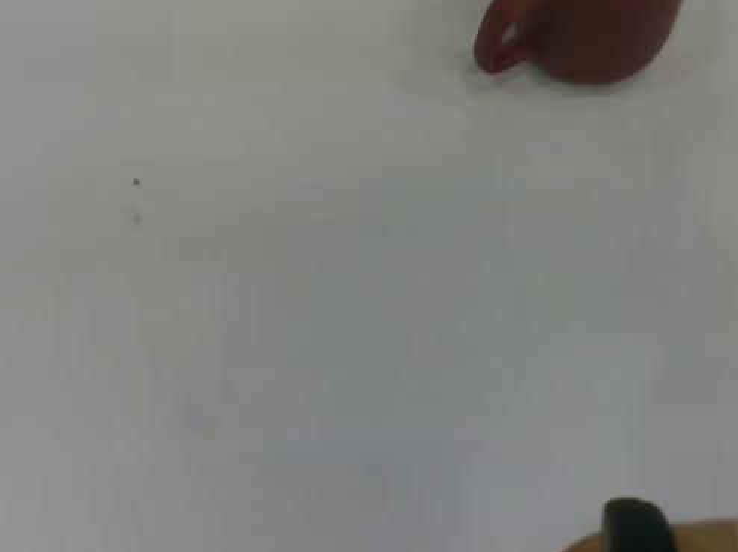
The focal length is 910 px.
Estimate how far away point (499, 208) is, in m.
0.524
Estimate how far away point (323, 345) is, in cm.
49.4
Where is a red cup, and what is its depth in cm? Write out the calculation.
Pixel: (589, 33)
Opposite edges: (477, 35), (668, 35)
Span in pixels = 668 − 477 = 191 px
Actual span ≈ 11.0 cm
Depth = focal length × actual span / span in pixels = 910 × 11.0 / 191 = 52.4 cm
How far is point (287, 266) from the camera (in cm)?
50.4
